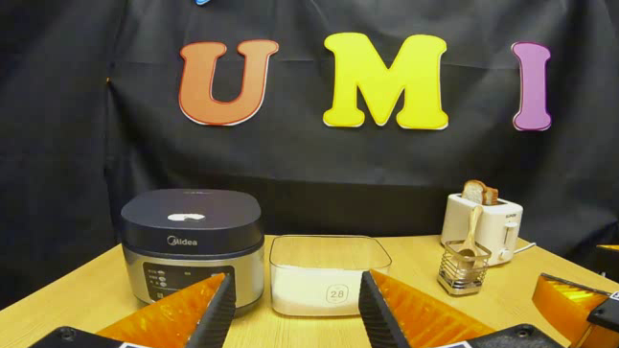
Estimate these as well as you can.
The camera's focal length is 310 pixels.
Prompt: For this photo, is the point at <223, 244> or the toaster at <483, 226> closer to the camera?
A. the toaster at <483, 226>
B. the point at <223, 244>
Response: B

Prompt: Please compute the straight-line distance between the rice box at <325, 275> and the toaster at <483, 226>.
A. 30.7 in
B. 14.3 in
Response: B

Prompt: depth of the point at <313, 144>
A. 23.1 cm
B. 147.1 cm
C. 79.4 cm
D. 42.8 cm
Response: C

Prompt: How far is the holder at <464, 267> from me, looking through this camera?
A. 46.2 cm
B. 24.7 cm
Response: A

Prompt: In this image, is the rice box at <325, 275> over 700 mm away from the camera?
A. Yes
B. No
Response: B

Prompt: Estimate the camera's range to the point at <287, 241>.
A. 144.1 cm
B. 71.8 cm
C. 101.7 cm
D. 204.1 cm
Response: B

